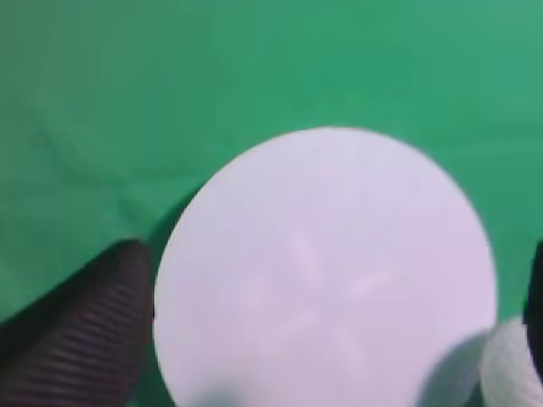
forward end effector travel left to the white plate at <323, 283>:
7.0 cm.
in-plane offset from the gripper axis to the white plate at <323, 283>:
Left by 0.6 cm, down by 5.0 cm.
